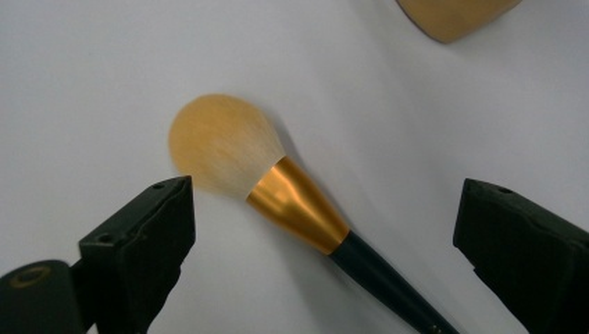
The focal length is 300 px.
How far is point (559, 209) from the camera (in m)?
0.16
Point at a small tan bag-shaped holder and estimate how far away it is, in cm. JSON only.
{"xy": [449, 18], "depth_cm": 15.4}
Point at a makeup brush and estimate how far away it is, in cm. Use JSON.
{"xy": [225, 146], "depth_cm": 12.8}
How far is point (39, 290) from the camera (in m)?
0.05
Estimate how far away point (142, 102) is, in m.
0.17
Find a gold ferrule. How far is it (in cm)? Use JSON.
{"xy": [286, 198], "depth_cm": 13.7}
